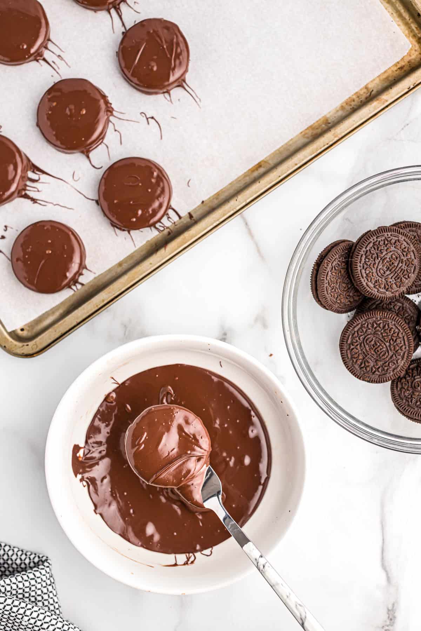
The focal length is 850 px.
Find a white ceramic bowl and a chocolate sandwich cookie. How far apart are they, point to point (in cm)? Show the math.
White ceramic bowl: at (142, 558), depth ≈ 52.1 cm
Chocolate sandwich cookie: at (74, 116), depth ≈ 52.1 cm
Gap in the image plane ≈ 27.5 cm
Depth gap = 52.1 − 52.1 = 0.0 cm
Total distance = √(gap in the image plane² + depth gap²) = √(27.5² + 0.0²) = 27.5 cm
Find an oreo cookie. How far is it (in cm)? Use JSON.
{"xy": [376, 346], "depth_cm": 51.8}
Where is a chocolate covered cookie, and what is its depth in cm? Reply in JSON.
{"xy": [154, 56], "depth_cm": 52.0}
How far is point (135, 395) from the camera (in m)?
0.525
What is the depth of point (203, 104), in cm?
53.0
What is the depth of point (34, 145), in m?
0.526
